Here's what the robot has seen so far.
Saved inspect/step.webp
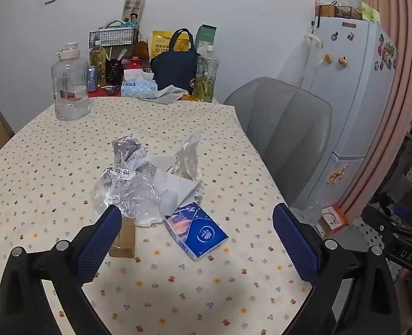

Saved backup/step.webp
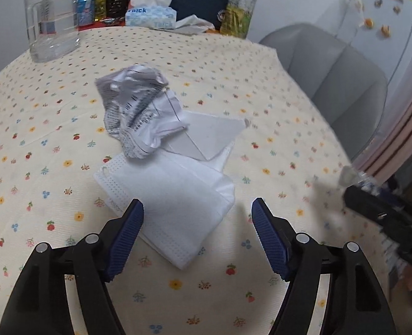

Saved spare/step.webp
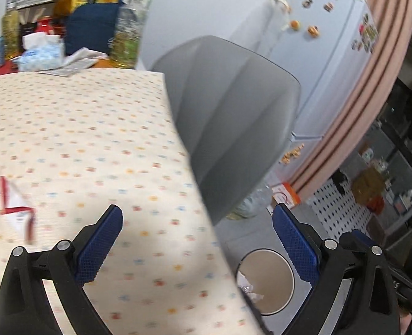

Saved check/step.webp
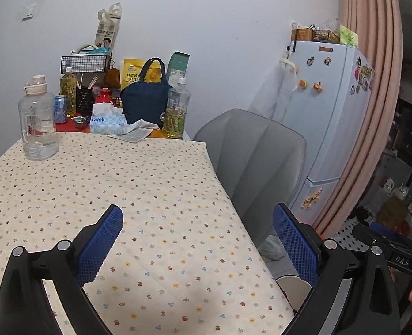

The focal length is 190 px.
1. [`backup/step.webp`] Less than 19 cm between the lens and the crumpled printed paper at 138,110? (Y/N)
Y
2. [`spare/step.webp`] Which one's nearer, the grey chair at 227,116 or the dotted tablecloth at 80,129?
Checking the grey chair at 227,116 against the dotted tablecloth at 80,129, the one with less depth is the dotted tablecloth.
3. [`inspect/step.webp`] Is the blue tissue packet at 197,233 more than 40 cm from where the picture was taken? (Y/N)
N
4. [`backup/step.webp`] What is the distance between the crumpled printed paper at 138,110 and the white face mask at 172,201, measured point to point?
The crumpled printed paper at 138,110 and the white face mask at 172,201 sit about 7 cm from each other.
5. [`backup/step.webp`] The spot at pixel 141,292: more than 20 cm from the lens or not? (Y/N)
N
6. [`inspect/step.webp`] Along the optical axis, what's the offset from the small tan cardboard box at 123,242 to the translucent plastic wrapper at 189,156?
The offset in depth of the translucent plastic wrapper at 189,156 relative to the small tan cardboard box at 123,242 is 11 cm.
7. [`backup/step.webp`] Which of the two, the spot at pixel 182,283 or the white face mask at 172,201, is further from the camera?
For the spot at pixel 182,283 versus the white face mask at 172,201, the deeper object is the white face mask at 172,201.
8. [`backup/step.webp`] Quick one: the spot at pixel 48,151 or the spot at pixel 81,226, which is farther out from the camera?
Of the spot at pixel 81,226 and the spot at pixel 48,151, the one sitting further away is the spot at pixel 48,151.
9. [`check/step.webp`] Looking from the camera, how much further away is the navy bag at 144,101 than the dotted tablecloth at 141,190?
The front-to-back separation from the dotted tablecloth at 141,190 back to the navy bag at 144,101 is 28 cm.
